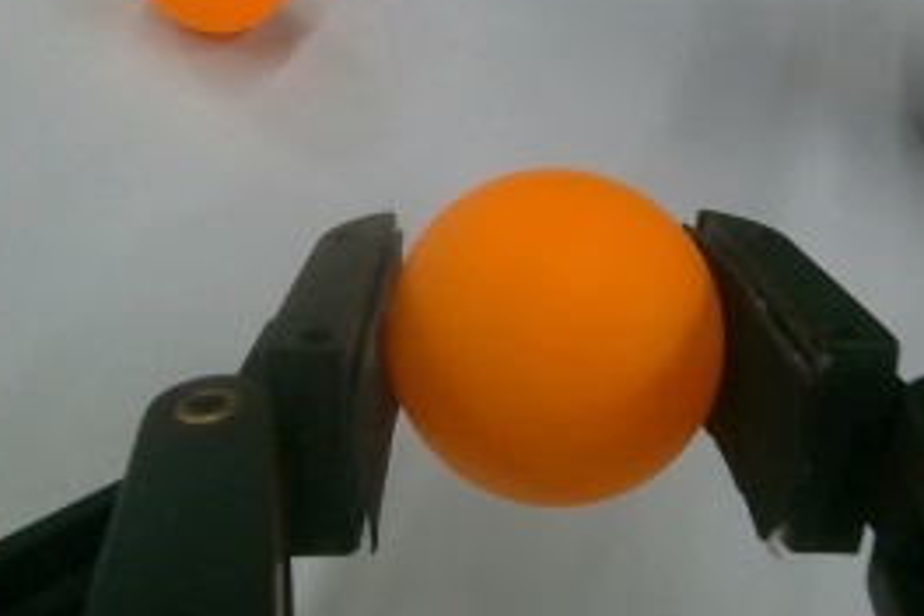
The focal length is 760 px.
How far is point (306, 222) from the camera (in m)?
0.175
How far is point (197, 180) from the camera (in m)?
0.173
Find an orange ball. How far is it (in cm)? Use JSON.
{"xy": [558, 323], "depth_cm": 6.7}
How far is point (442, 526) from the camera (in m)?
0.146
